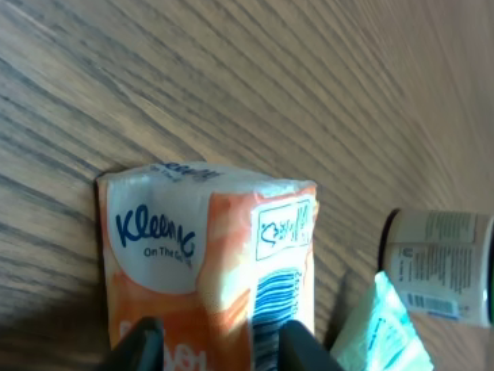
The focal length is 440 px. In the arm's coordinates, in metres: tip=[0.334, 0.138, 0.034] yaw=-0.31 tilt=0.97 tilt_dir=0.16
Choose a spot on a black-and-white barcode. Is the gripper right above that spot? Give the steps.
Black-and-white barcode: pixel (278, 286)
Going straight down, the gripper lands at: (224, 342)
Offset right in the picture ≈ 0.006 m
Offset up in the picture ≈ 0.012 m
Picture right, in the arm's axes = (cos(yaw), sin(yaw)) = (cos(-0.31), sin(-0.31)) = (0.952, -0.305)
Picture up, in the arm's axes = (-sin(yaw), cos(yaw)) = (0.305, 0.952)
Move = offset right × picture right + offset up × picture up = 0.006 × (0.952, -0.305) + 0.012 × (0.305, 0.952) = (0.009, 0.010) m
New position = tip + move = (0.334, 0.138) + (0.009, 0.010) = (0.343, 0.148) m
Length of the move = √(0.009² + 0.010²) = 0.013 m
Lined up (within 0.02 m)? 0.013 < 0.02, so yes
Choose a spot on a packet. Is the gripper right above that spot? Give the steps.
Packet: pixel (209, 222)
Going straight down, the gripper lands at: (224, 342)
Offset right in the picture ≈ -0.006 m
Offset up in the picture ≈ 0.026 m
Picture right, in the arm's axes = (cos(yaw), sin(yaw)) = (cos(-0.31), sin(-0.31)) = (0.952, -0.305)
Picture up, in the arm's axes = (-sin(yaw), cos(yaw)) = (0.305, 0.952)
Move = offset right × picture right + offset up × picture up = -0.006 × (0.952, -0.305) + 0.026 × (0.305, 0.952) = (0.002, 0.027) m
New position = tip + move = (0.334, 0.138) + (0.002, 0.027) = (0.336, 0.165) m
Length of the move = √(0.002² + 0.027²) = 0.027 m
Lined up (within 0.02 m)? 0.027 ≥ 0.02, so no
